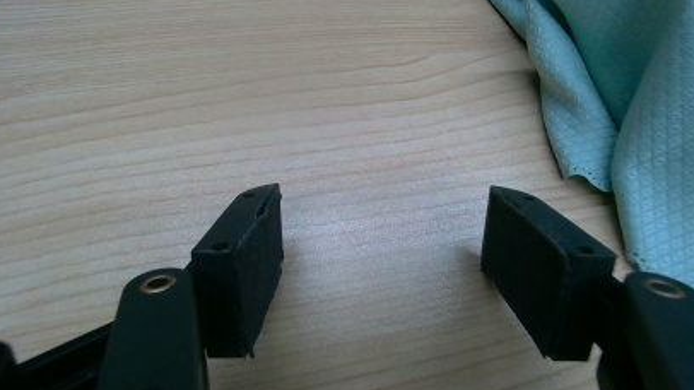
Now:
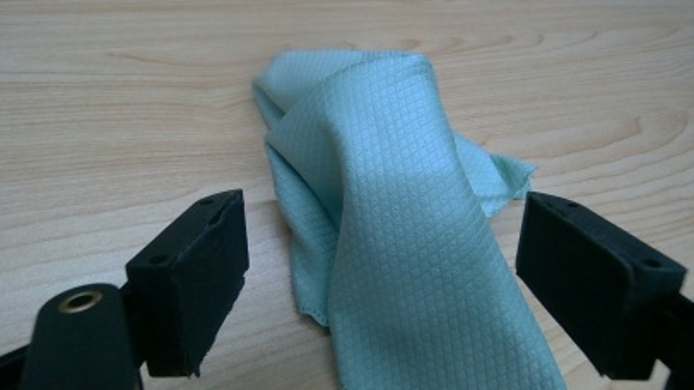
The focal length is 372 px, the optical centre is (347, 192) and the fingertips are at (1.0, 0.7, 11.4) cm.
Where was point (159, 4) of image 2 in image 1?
out of view
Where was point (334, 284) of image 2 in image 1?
[622, 140]
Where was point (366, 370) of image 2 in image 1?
[673, 238]
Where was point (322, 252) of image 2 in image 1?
[598, 108]
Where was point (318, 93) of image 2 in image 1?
out of view
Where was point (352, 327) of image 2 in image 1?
[655, 185]
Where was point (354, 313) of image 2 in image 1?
[657, 170]
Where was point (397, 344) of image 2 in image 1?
out of view
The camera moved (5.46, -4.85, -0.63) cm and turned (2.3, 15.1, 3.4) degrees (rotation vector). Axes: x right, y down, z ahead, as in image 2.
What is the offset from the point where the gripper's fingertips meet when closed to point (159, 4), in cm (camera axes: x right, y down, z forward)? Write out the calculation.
Match in image 1: out of view, so can't triangulate
Depth by eye ≈ 22.9 cm
Right of the camera ≈ -11.7 cm
Down from the camera ≈ -11.7 cm
From the fingertips = (right, down, depth) - fingertips = (-11.7, -11.7, 22.9) - (1.0, 0.7, 11.4) = (-12.7, -12.4, 11.5) cm
Between the fingers? no
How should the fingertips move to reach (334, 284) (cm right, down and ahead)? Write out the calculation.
Match in image 1: (622, 140)
Lens distortion: small
With the camera's turn undone = (622, 140) rotated by (-2.3, -15.1, -3.4) degrees = (489, 150)
Disparity in x = 489 - 334 = 155 px
Pixels from centre = 489 - 347 = 142 px
Depth = (focal length · move right - pixels from centre · move ahead) / disparity = (372 · 5.46 - 142 · (-0.63)) / 155 = (2031.12 - (-89.46)) / 155 = 2120.58 / 155 = 13.7 cm
Right of the camera = (x - centre x) · depth / focal length = (334 - 347) · 13.7 / 372 = -0.5 cm
Down from the camera = (y - centre y) · depth / focal length = (284 - 192) · 13.7 / 372 = 3.4 cm
From the fingertips = (right, down, depth) - fingertips = (-0.5, 3.4, 13.7) - (1.0, 0.7, 11.4) = (-1.5, 2.7, 2.3) cm
Between the fingers? no
